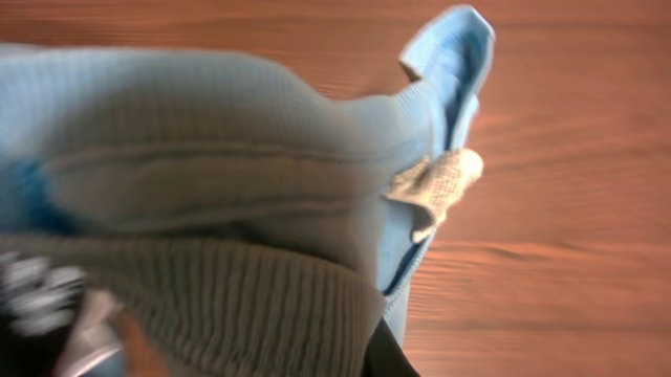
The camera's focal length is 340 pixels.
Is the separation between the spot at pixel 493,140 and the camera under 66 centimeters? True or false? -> True.
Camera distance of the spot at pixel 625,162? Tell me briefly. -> In camera coordinates, the spot at pixel 625,162 has a depth of 32.0 centimeters.
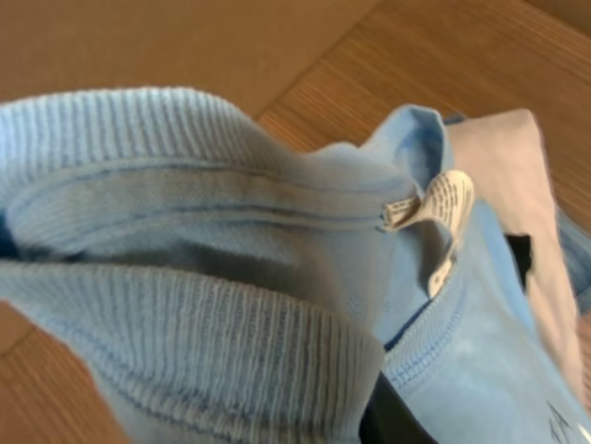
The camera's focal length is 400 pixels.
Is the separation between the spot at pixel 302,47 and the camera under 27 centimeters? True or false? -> False.
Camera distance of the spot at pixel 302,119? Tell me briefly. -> In camera coordinates, the spot at pixel 302,119 has a depth of 41.2 centimeters.
